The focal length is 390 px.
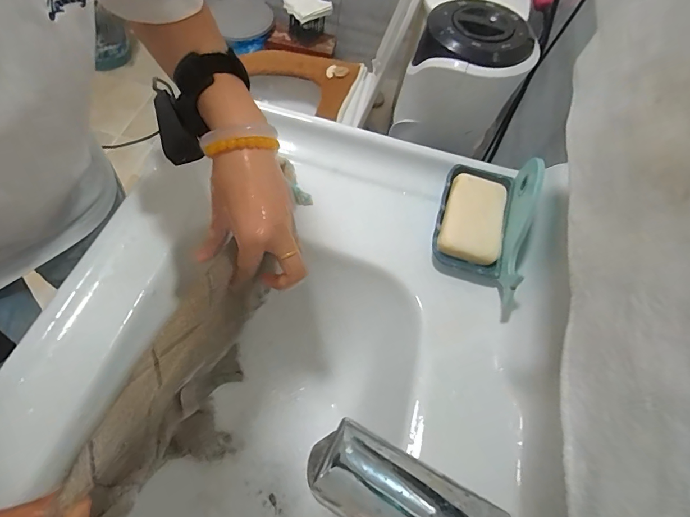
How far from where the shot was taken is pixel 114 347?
0.356 m

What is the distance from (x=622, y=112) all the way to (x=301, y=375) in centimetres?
38.2

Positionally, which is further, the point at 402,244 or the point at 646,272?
the point at 402,244

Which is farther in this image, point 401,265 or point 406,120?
point 406,120

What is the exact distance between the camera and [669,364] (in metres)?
0.168

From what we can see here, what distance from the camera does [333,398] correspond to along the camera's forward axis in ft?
1.497

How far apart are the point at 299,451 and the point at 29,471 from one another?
25.4 centimetres

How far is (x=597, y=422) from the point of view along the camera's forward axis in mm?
197

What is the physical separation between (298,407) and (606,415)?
0.333 meters

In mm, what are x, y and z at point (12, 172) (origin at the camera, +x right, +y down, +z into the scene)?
(-249, -65, 265)

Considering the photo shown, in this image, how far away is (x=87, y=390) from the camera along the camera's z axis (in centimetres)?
33.2

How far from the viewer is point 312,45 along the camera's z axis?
157.1cm

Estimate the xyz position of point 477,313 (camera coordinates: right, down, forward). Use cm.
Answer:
(13.3, 5.6, 42.1)

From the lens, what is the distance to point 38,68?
22.2 centimetres

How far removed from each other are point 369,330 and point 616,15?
13.30 inches

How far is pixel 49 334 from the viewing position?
33.1cm

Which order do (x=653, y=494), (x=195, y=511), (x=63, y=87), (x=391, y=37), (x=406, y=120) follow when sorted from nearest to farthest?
(x=653, y=494), (x=63, y=87), (x=195, y=511), (x=406, y=120), (x=391, y=37)

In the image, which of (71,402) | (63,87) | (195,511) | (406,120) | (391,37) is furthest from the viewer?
(391,37)

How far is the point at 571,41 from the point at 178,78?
1.964 feet

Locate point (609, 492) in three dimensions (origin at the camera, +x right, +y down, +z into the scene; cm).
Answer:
(10.9, 9.8, 17.8)

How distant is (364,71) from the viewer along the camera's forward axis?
3.784 feet

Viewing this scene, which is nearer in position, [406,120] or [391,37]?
[406,120]

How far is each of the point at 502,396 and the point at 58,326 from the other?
16.35 inches
